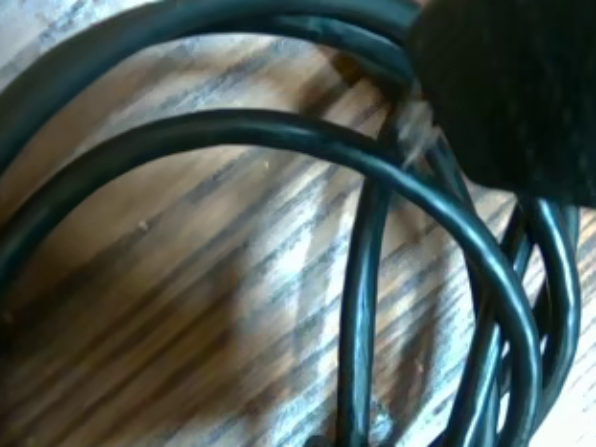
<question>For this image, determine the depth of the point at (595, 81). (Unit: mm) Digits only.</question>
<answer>44</answer>
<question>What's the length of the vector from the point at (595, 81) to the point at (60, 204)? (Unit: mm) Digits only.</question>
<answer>70</answer>
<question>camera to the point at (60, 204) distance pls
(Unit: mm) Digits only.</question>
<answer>88</answer>
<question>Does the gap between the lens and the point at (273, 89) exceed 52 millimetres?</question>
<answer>yep</answer>
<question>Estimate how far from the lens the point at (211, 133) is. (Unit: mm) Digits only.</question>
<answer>89</answer>
